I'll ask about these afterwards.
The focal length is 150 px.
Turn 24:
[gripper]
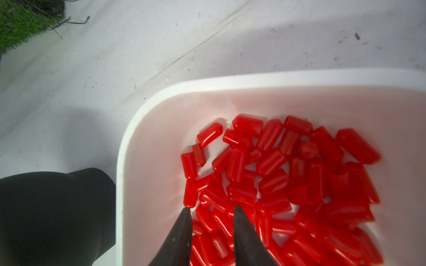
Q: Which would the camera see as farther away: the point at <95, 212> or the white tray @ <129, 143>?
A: the point at <95, 212>
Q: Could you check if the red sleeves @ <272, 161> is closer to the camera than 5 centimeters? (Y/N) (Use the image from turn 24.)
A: N
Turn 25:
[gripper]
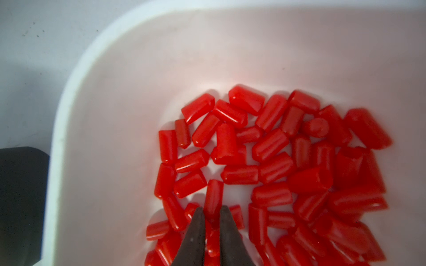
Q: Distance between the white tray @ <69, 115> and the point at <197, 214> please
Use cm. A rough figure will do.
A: about 7 centimeters
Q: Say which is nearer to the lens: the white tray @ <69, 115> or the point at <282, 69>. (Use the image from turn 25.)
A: the white tray @ <69, 115>
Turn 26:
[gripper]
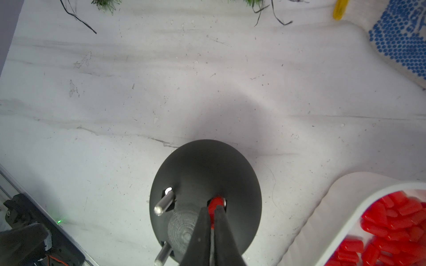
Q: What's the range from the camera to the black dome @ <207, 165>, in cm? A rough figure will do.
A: about 13 centimeters
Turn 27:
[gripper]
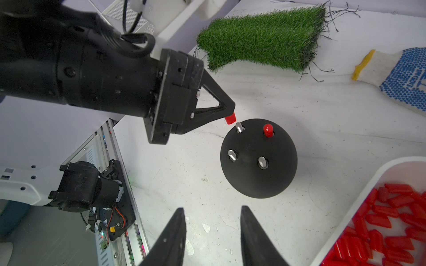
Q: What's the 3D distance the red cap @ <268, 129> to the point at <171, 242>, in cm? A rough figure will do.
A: about 16 centimeters
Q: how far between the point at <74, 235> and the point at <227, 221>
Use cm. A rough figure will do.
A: about 44 centimeters
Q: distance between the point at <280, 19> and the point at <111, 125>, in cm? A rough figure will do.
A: about 66 centimeters
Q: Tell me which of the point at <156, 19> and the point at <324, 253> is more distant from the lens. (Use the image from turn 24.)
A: the point at <156, 19>
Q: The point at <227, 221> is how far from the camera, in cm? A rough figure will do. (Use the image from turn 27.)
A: about 28 centimeters
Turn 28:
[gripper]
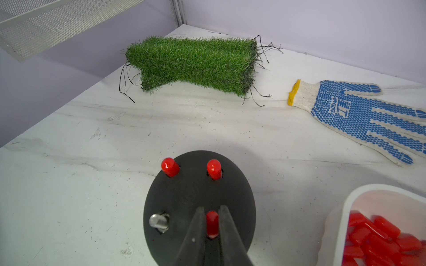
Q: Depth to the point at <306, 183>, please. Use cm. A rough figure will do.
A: about 22 centimeters
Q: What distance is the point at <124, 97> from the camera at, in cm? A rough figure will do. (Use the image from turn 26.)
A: about 25 centimeters
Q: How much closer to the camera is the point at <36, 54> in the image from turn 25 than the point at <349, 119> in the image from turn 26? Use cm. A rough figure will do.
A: 5 centimeters
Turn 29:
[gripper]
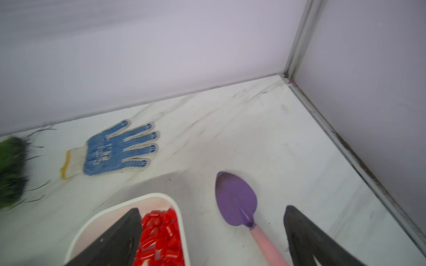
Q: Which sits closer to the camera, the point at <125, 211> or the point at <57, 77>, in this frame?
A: the point at <125, 211>
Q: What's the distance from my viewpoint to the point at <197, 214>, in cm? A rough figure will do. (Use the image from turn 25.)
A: about 9 centimeters
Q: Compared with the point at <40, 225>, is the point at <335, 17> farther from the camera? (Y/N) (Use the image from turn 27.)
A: N
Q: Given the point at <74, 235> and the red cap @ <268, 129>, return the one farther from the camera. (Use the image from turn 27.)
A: the point at <74, 235>
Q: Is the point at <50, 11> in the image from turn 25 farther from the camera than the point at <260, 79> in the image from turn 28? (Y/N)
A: N
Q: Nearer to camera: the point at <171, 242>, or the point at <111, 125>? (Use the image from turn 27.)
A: the point at <171, 242>
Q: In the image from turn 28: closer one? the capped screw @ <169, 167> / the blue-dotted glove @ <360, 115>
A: the capped screw
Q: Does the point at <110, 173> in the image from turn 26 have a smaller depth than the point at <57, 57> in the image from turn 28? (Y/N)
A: Y
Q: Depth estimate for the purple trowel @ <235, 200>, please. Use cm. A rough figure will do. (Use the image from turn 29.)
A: about 27 centimeters
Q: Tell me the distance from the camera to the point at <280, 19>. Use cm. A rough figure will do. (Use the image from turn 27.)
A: about 41 centimeters
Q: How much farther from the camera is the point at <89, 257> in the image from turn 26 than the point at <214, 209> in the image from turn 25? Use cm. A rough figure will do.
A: 19 centimeters
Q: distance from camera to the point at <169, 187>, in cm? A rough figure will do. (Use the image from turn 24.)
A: about 13 centimeters
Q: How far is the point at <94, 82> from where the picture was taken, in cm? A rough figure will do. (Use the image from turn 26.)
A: about 26 centimeters
